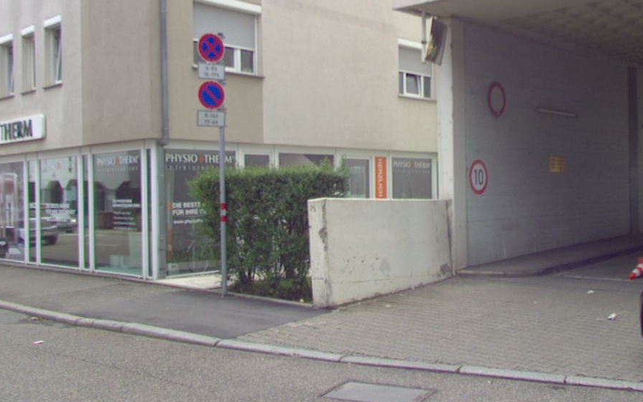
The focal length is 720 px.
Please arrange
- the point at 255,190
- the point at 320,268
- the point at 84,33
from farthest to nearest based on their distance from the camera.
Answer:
the point at 84,33, the point at 255,190, the point at 320,268

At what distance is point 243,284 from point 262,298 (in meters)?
0.59

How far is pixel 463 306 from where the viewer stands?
29.7ft

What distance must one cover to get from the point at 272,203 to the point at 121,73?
5.40 m

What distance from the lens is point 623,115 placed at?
51.4 ft

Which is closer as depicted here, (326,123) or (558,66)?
(558,66)

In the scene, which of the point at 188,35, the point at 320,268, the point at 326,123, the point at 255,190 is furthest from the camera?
the point at 326,123

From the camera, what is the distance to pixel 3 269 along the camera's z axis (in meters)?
16.3

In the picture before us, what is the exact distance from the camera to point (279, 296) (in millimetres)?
10372

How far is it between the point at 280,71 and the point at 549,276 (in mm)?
7006

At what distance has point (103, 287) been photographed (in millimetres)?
12313

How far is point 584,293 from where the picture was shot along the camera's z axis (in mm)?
9407

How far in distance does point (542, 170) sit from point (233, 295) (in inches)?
242

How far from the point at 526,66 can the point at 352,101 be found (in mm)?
4875

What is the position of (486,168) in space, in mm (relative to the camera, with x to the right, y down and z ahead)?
(2713, -511, 11697)

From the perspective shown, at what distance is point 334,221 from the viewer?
365 inches

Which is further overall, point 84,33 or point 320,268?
point 84,33

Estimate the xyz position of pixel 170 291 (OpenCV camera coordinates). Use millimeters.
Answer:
(-2358, 1386, 11466)

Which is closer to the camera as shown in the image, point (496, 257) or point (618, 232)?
point (496, 257)

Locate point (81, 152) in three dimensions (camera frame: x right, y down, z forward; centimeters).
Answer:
(-494, -97, 1515)

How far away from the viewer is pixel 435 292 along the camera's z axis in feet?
33.2

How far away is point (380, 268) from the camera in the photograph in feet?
32.3

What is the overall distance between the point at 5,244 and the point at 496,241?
12197mm
